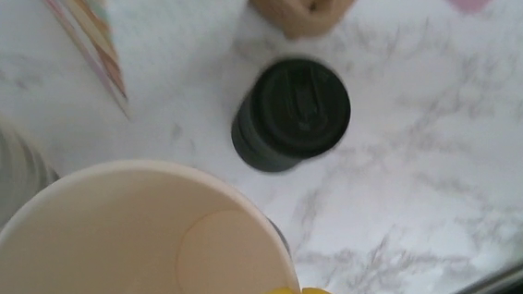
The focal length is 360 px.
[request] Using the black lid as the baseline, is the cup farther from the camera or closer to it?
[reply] Closer
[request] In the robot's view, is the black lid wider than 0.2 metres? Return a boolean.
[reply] False
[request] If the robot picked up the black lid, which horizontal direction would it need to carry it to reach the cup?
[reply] Left
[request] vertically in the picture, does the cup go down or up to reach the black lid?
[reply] Up
